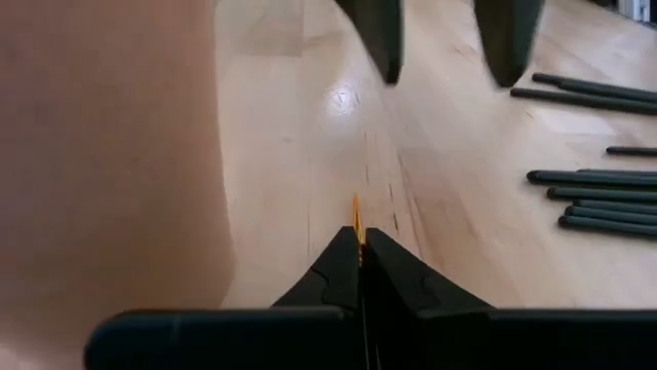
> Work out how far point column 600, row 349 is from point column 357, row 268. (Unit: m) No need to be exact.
0.05
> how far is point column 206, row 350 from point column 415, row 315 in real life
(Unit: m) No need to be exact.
0.04
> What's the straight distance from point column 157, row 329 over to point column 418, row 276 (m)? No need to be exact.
0.05
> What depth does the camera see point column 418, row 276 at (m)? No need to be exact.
0.07
